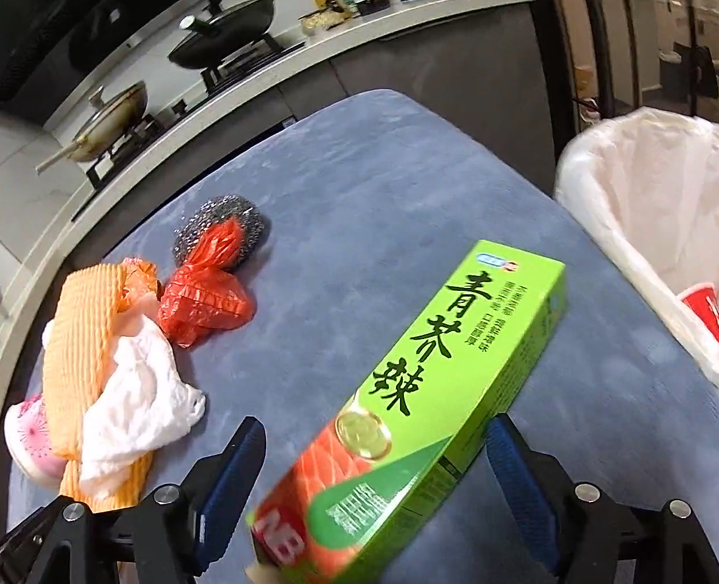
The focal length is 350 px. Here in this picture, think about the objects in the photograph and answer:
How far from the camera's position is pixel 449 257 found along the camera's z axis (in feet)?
0.588

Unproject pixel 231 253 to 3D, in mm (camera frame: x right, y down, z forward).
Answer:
(-81, -25, 216)

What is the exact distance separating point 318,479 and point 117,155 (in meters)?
1.109

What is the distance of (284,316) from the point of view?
0.199m

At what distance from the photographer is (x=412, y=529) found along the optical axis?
0.323ft

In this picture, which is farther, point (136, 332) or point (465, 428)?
point (136, 332)

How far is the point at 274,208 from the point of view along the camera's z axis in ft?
0.947

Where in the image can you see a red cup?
[708, 312]

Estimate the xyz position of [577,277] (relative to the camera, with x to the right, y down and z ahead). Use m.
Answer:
(0.100, -0.009, 0.143)

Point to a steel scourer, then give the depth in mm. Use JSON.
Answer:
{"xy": [217, 215], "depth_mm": 253}

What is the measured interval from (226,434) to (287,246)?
0.432 feet

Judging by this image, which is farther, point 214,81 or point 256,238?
point 214,81

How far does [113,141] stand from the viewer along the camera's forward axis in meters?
0.759

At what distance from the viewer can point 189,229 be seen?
0.853ft

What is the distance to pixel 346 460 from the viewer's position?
103 millimetres

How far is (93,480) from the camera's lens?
12.9 centimetres

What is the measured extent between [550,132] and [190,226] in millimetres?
975

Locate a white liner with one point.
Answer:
(706, 266)

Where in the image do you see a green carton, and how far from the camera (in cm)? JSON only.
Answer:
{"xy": [431, 398], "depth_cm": 10.7}

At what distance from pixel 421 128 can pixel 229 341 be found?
232 mm

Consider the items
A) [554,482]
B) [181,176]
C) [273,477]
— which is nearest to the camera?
[554,482]

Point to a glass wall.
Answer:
(660, 31)
